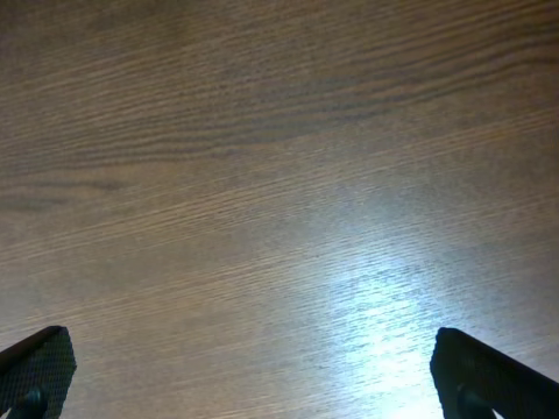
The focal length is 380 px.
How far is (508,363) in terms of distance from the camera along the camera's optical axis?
7.5cm

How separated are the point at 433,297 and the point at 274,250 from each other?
115 mm

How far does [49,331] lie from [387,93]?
0.680 feet

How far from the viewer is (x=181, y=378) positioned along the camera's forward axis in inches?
10.42

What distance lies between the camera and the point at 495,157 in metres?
0.244

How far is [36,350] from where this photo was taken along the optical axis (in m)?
0.076

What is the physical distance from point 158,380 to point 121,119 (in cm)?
18.2

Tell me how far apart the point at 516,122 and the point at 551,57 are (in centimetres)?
3.9

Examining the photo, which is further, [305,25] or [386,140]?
[386,140]

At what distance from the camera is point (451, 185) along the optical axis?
0.807 ft

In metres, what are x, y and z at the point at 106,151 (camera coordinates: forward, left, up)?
(0.217, 0.103, 0.034)

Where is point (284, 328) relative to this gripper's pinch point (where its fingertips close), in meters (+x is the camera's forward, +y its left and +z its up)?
(0.167, -0.011, -0.048)

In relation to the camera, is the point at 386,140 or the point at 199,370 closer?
the point at 386,140

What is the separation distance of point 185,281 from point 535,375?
20.5cm

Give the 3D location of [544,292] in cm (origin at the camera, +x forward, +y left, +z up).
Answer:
(27.5, -18.2, -5.7)

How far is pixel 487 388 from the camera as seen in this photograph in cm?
7.7

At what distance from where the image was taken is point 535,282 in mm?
271

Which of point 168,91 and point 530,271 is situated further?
point 530,271

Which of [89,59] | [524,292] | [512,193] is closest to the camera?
[89,59]

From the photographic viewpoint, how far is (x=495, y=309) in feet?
0.900

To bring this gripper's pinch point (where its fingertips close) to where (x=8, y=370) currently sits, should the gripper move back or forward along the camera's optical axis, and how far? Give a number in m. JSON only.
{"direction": "back", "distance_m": 0.027}

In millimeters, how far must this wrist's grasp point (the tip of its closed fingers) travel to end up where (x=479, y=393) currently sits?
51

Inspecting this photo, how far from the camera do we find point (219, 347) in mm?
261

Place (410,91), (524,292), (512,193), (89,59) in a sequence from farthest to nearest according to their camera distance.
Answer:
(524,292) > (512,193) > (410,91) > (89,59)

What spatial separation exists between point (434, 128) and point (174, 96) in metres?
0.156

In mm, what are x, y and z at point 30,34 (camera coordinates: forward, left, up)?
(196, 138, 97)

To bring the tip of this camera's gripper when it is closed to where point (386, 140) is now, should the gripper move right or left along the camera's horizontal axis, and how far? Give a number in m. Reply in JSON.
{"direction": "right", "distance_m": 0.072}
